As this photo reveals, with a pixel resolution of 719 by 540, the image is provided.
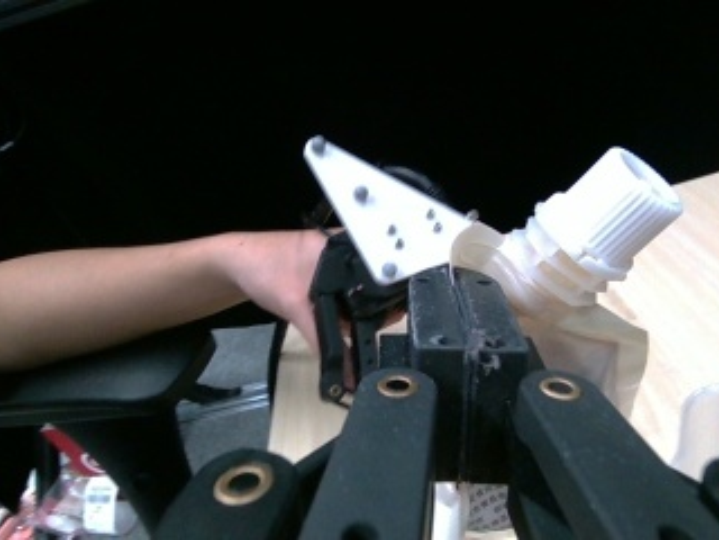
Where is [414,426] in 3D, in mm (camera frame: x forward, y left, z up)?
(61, -7, -20)

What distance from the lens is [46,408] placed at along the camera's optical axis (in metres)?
0.38

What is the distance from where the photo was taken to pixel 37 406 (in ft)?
1.25

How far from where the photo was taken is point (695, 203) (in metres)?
0.44

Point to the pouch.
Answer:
[587, 338]

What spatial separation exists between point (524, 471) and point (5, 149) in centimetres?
128.5

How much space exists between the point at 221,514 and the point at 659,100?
1.04 metres

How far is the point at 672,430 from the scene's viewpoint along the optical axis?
27.0 centimetres

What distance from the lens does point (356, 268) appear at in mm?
252

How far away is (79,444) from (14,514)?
1027 mm

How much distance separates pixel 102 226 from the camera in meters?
1.16

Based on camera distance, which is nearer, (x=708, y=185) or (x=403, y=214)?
(x=403, y=214)

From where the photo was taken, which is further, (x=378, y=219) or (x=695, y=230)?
(x=695, y=230)

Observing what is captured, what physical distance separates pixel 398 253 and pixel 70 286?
0.28m

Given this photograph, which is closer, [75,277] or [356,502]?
[356,502]

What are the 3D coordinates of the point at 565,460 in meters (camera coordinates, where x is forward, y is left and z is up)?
(0.054, -0.024, -0.022)

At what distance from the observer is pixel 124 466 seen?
1.429 ft

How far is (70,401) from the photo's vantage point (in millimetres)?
370
